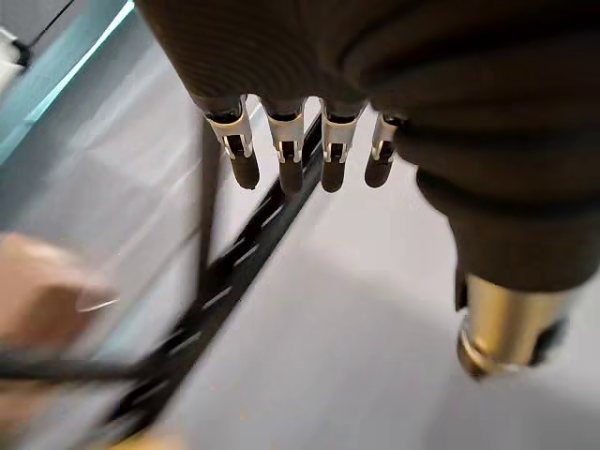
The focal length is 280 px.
Q1. The spot at pixel <131, 217> is how far from the camera in metres? Reply in plain English.
A1. Around 1.090 m.

Q2. If you measured from the camera, would the spot at pixel <190, 352> or the spot at pixel <336, 93> be closer? Reply in plain English.
A2. The closer one is the spot at pixel <336, 93>.

Q3. Of the spot at pixel <123, 226> and the spot at pixel <434, 145>, which is a longer way from the camera? Reply in plain English.
A3. The more distant is the spot at pixel <123, 226>.

Q4. How far off is the spot at pixel <131, 217> from the spot at pixel <566, 183> in metres? Reply in plain English.
A4. I'd say 1.265 m.

Q5. The spot at pixel <336, 93> to the spot at pixel <123, 226>, how far in metres? Reply in plain English.
A5. 1.230 m or so.

Q6. Quick check: how far is the spot at pixel <190, 352> from the spot at pixel <434, 145> in metres? Reply in plain English.
A6. The distance is about 0.276 m.

Q7. Find the depth of the spot at pixel <490, 159>. [metres] Reply in plain English.
A7. Close to 0.079 m.

Q8. Compute the depth of the spot at pixel <566, 183> in camera coordinates. [metres] Reply in plain English.
A8. I'd estimate 0.079 m.

